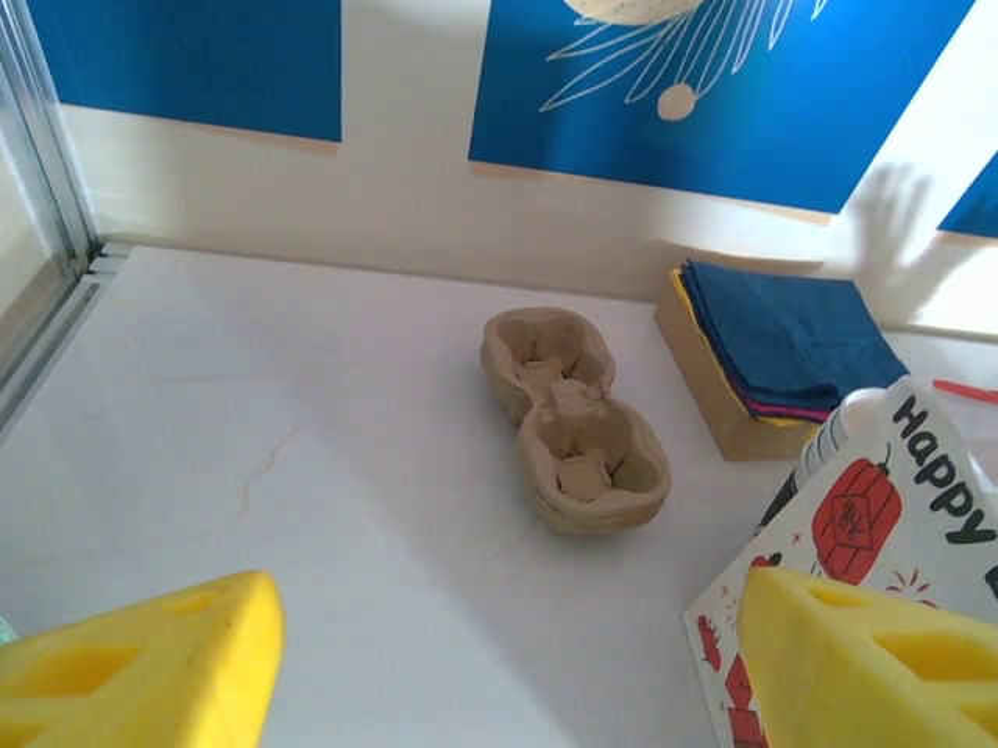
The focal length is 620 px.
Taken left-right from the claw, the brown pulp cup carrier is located 72 millimeters to the right.
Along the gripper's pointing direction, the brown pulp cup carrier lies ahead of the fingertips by 345 millimeters.
